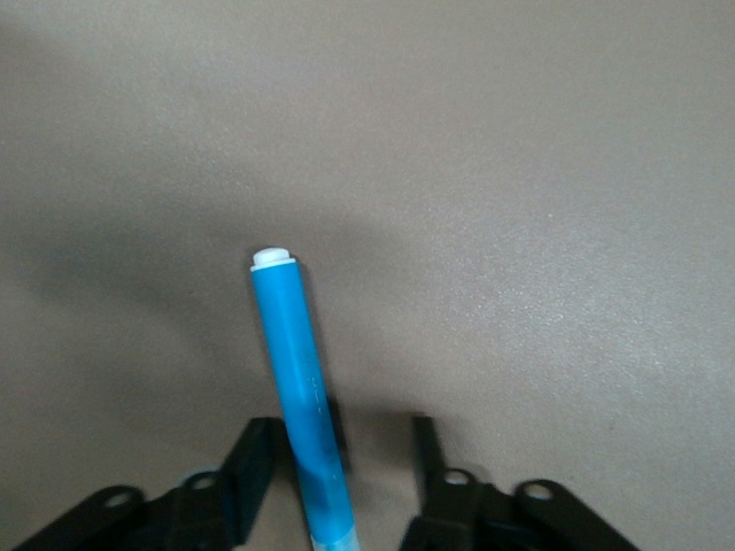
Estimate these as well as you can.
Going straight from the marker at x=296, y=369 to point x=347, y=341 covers 2.1 cm.
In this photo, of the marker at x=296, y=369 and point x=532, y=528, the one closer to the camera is point x=532, y=528.
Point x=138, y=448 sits 15.3 cm from the camera.
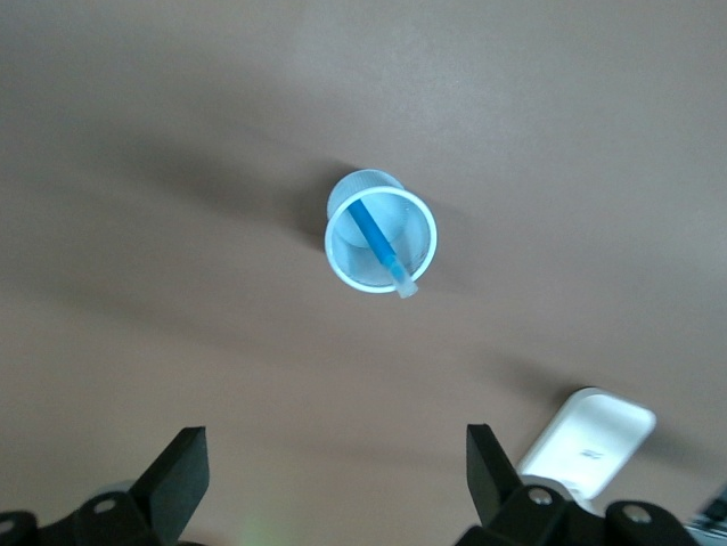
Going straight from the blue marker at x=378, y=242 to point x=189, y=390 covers 29.6 cm.
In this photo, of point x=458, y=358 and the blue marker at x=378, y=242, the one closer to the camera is the blue marker at x=378, y=242.
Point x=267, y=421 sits 52.8 cm from the camera.
